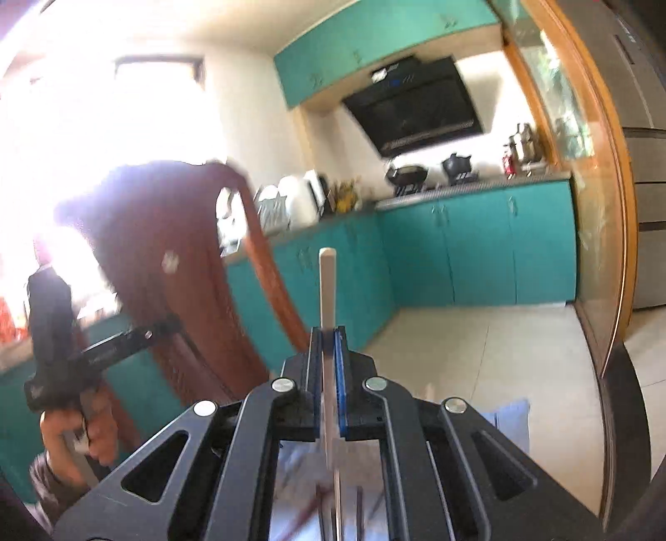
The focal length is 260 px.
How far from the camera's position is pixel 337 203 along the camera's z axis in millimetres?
1983

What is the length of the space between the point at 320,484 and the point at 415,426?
421 mm

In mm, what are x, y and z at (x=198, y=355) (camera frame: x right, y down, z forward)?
(-208, 134, 353)

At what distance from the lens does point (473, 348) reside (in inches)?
45.07

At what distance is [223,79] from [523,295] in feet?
8.331

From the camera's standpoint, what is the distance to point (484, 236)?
129.1 cm

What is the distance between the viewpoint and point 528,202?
1.060 meters

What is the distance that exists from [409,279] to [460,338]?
1.837 ft

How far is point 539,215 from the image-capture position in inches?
40.83

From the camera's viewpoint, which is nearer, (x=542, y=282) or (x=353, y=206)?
(x=542, y=282)

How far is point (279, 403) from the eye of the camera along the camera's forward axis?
72 mm

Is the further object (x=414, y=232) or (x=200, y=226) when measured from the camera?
(x=414, y=232)

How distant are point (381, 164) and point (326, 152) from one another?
0.501 m

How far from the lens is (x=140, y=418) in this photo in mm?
514

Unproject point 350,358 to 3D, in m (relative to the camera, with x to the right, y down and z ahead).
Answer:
(0.009, 0.036, 0.101)

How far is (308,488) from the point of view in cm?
31.9

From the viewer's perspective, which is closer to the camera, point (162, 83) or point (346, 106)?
point (162, 83)
